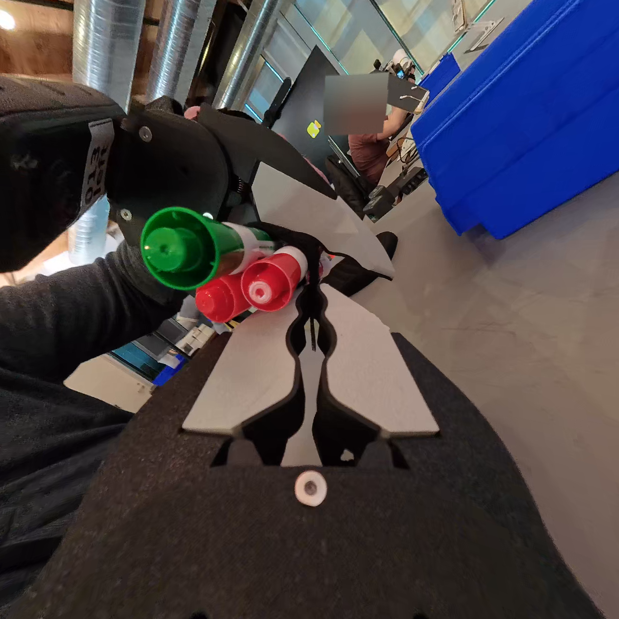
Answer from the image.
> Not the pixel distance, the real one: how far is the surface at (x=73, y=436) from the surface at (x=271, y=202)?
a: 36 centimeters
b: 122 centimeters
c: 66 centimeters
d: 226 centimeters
a: 36 centimeters
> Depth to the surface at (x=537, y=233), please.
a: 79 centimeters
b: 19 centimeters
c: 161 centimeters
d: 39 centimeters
b: 19 centimeters
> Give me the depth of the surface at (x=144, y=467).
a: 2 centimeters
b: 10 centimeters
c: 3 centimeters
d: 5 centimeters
d: 5 centimeters
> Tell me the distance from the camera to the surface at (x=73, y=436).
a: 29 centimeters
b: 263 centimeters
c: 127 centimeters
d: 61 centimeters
a: 29 centimeters
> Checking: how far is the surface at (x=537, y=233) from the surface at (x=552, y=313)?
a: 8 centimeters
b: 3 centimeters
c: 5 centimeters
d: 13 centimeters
a: 8 centimeters
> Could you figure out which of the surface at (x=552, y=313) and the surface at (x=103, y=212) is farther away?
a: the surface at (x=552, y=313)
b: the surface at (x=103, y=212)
b: the surface at (x=103, y=212)
